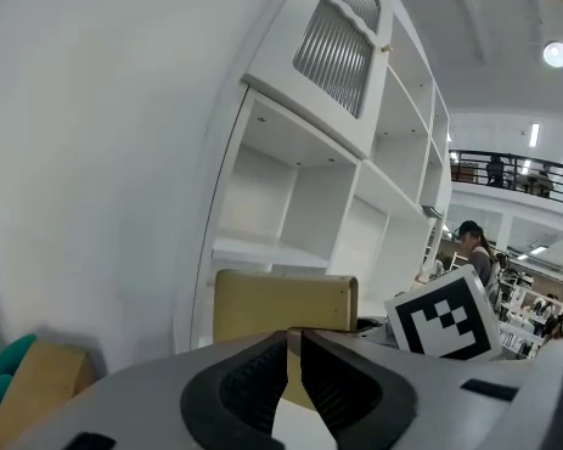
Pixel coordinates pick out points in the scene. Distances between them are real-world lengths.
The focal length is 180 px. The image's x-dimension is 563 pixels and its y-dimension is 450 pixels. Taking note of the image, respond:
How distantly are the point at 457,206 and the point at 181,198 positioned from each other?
5043mm

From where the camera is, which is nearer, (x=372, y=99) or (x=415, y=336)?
(x=415, y=336)

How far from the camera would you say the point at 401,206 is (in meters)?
0.653

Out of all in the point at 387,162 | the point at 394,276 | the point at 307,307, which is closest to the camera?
the point at 307,307

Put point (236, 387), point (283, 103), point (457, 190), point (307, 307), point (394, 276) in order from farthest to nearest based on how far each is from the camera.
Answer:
point (457, 190) > point (394, 276) > point (283, 103) > point (307, 307) > point (236, 387)

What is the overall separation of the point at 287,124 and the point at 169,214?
348 millimetres

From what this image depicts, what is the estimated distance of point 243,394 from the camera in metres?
0.058

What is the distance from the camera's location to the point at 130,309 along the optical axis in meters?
0.402

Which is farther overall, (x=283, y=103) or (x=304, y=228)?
(x=304, y=228)

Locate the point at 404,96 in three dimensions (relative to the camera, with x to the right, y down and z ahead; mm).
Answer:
(394, -436, 471)

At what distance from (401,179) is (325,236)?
1.668 ft

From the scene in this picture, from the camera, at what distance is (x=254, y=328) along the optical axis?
20.2cm

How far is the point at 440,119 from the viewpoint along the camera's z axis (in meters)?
0.756

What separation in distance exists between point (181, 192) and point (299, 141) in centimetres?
30.7

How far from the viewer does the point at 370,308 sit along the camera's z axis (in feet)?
2.701

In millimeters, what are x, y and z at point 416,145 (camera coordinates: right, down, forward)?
(553, -345, 628)

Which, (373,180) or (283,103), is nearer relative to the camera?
(283,103)

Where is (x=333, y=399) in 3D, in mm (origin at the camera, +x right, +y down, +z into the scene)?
(24, 83, 63)

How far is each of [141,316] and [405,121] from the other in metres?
1.115

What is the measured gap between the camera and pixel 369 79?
1.121ft

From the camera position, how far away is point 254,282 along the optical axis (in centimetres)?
20.9

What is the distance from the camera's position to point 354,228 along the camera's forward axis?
2.666 ft

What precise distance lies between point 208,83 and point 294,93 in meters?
0.300
